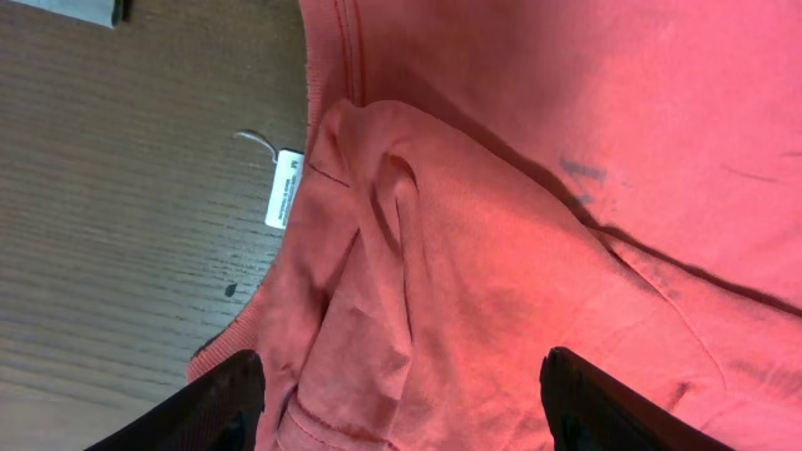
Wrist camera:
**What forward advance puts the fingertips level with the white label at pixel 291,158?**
3.5 inches

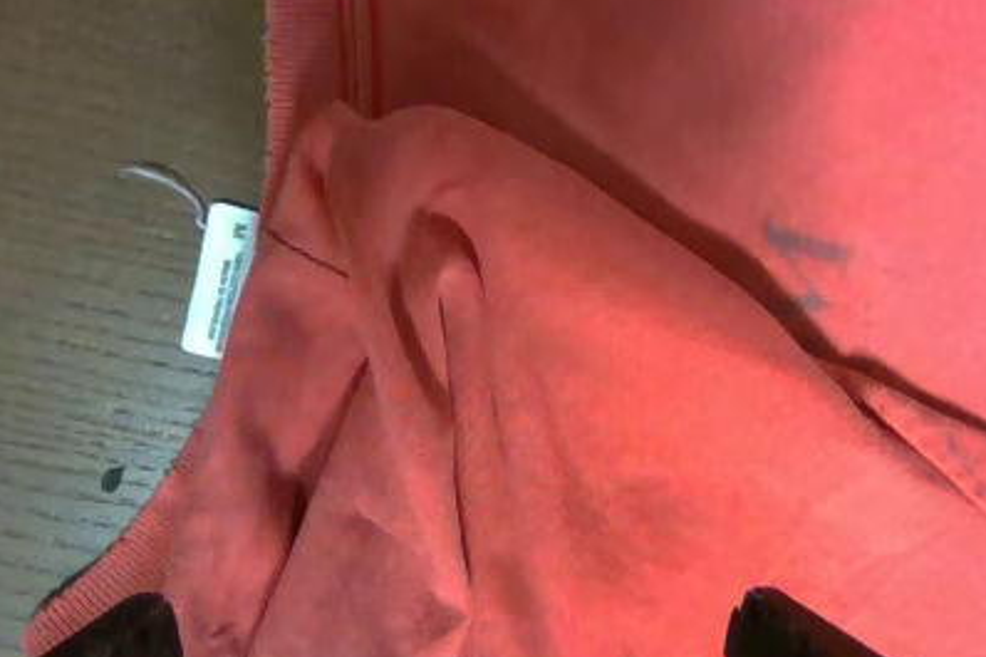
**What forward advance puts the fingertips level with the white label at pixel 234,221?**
3.5 inches

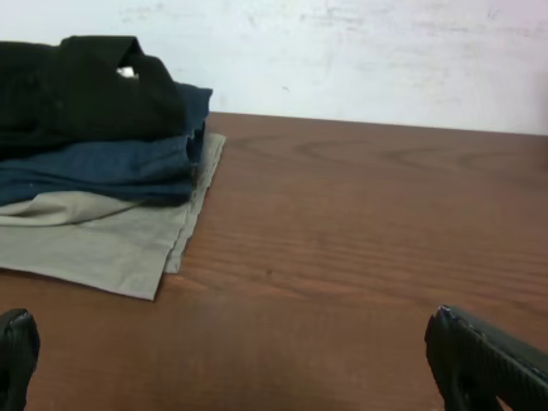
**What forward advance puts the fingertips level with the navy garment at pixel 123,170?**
9.7 inches

